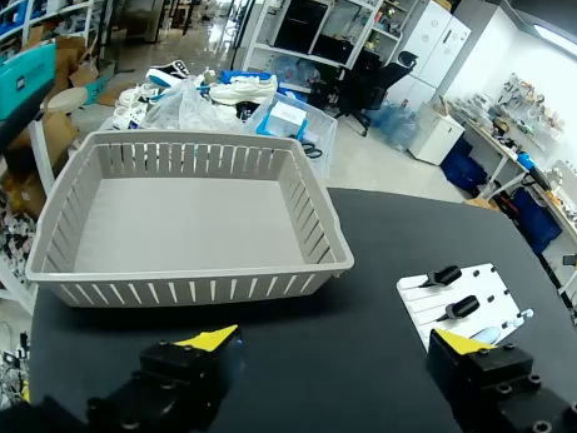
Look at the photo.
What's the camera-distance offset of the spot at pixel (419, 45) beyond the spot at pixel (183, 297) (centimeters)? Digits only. 223.3
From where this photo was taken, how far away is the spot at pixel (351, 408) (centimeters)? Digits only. 21.6
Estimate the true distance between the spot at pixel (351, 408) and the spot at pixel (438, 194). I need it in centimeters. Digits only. 257.8
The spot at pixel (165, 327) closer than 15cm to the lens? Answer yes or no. No
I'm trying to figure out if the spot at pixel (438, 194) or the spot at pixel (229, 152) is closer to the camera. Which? spot at pixel (229, 152)
